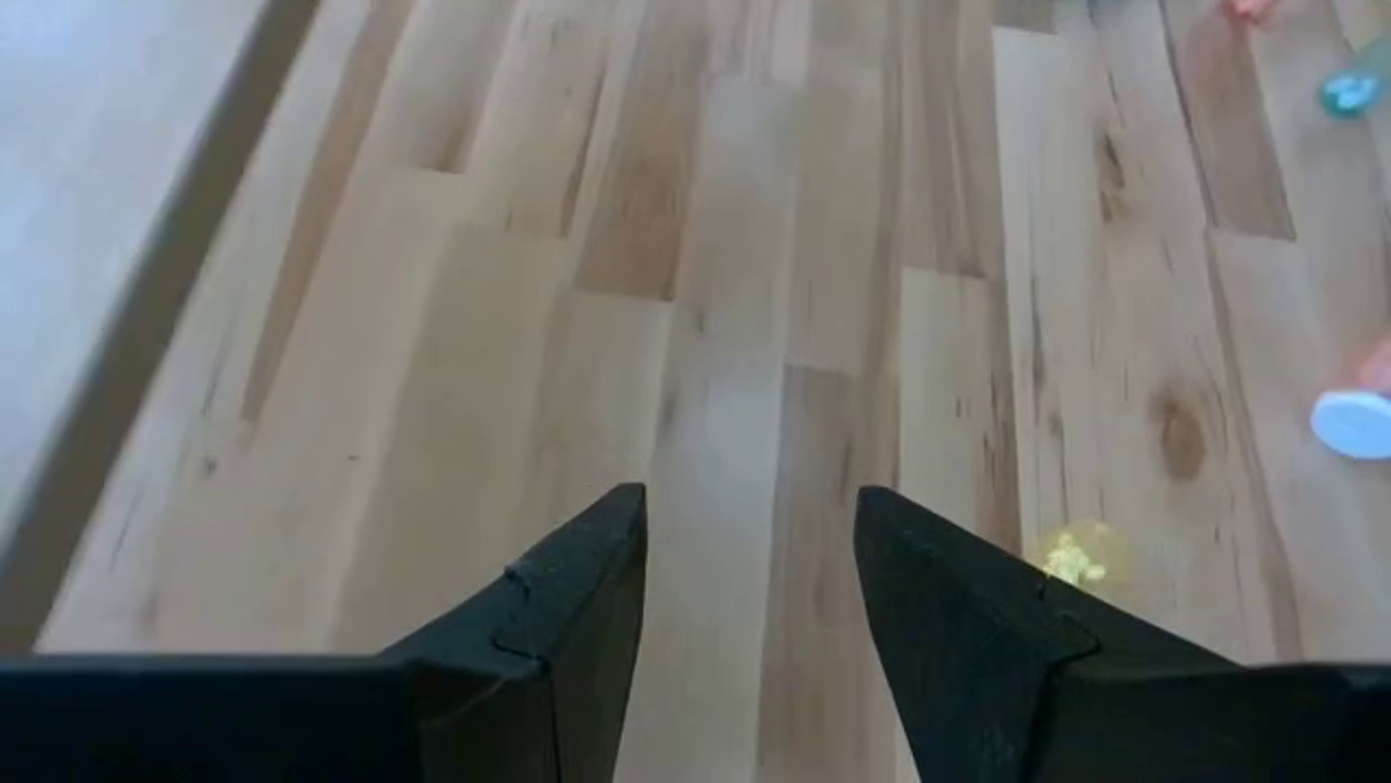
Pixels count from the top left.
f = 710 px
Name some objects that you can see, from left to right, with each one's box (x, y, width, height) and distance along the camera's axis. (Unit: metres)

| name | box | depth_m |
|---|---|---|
| small yellow object | [1035, 520, 91, 72] | 0.235 |
| teal plastic object | [1321, 67, 61, 50] | 0.327 |

